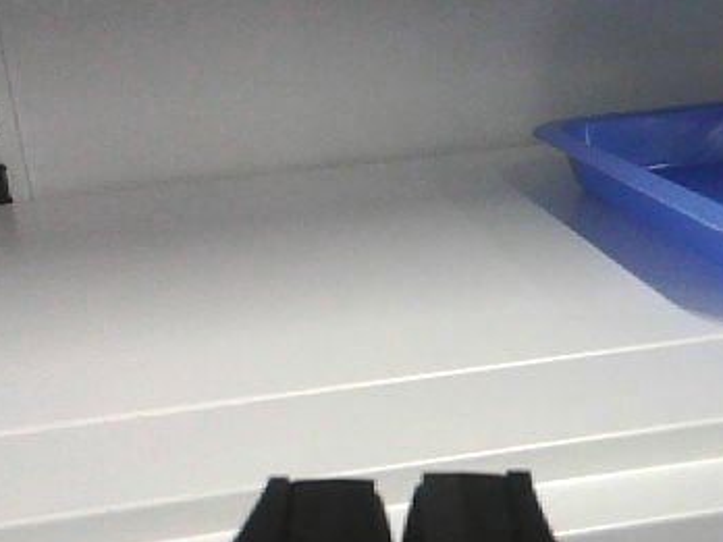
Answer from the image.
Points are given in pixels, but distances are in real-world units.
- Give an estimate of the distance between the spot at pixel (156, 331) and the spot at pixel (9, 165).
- about 295 mm
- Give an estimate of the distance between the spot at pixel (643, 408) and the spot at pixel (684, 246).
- about 126 mm
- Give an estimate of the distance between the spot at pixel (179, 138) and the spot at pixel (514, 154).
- about 202 mm
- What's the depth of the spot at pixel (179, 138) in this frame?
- about 626 mm
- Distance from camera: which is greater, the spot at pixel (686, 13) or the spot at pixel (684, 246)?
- the spot at pixel (686, 13)
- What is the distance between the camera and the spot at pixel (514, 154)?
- about 615 mm
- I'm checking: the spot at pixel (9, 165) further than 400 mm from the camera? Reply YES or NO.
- YES
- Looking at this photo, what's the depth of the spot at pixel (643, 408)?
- about 266 mm
